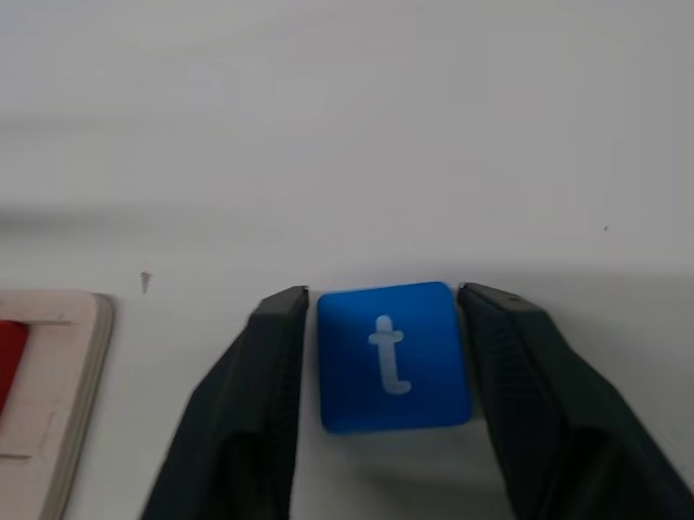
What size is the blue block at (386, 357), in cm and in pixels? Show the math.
Real size ≈ 3.3 cm
Edges: (319, 363), (462, 352)
Size in pixels = √((462 − 319)² + (363 − 352)²) = 143 px
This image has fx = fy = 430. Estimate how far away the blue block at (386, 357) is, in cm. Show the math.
Depth = focal length × real size ÷ size in pixels = 430 × 3.3 ÷ 143 = 9.9 cm
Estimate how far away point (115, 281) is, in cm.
13.0
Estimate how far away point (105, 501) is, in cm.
10.6
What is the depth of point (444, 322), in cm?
10.0
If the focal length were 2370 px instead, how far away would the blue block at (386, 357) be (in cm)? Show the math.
Depth = focal length × real size ÷ size in pixels = 2370 × 3.3 ÷ 143 = 54.7 cm
